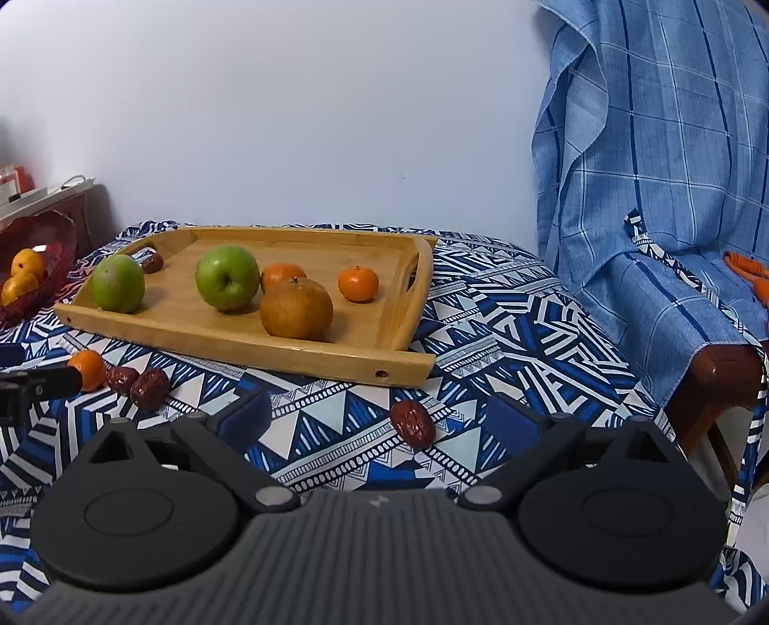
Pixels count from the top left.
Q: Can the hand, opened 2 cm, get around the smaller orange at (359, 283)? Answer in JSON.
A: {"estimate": false}
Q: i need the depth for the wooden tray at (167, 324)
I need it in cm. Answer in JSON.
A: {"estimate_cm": 24}
